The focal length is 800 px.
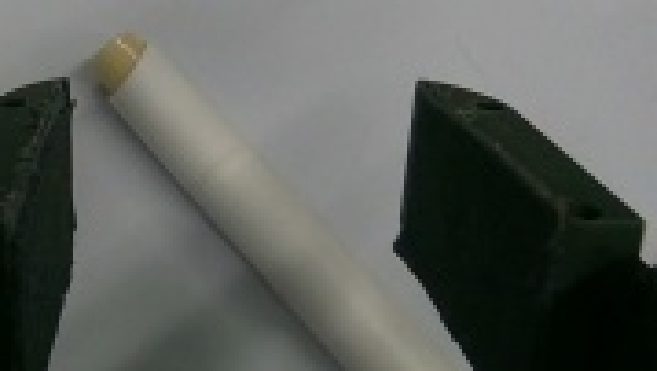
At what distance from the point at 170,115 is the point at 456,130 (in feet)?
0.185

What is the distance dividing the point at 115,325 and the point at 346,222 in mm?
45

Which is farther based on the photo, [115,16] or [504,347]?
[115,16]

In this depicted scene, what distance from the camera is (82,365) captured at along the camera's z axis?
5.06 inches

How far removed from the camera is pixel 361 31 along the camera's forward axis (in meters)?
0.160

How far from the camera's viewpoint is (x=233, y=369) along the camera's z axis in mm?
135

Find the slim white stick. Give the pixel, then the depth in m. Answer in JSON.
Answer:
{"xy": [277, 240], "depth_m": 0.134}

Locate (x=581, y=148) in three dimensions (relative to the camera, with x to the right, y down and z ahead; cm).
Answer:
(4.7, -0.8, 16.5)

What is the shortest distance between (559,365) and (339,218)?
0.069 m

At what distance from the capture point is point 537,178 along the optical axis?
0.082 meters

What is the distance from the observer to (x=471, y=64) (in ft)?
0.538

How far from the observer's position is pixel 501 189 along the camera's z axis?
0.285ft

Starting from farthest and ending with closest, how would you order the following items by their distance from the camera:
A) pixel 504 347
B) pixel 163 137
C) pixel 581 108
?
1. pixel 581 108
2. pixel 163 137
3. pixel 504 347

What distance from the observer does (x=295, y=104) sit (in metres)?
0.151

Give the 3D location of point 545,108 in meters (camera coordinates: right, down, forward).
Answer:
(0.041, -0.016, 0.166)

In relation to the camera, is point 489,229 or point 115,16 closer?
point 489,229

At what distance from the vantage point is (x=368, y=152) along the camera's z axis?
0.502 ft

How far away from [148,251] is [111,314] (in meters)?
0.012
